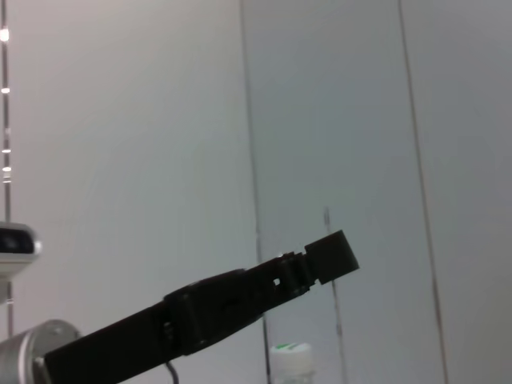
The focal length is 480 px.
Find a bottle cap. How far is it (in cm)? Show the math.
Pixel: (290, 353)
Edges: (271, 361), (311, 358)
Apparent size = √((311 − 271)² + (361 − 358)²) = 40 px
Real size ≈ 2.9 cm
Depth = focal length × real size / apparent size = 480 × 2.9 / 40 = 34.8 cm
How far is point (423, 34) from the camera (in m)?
0.56
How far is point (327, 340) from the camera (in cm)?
73.0
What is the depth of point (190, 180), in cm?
85.1
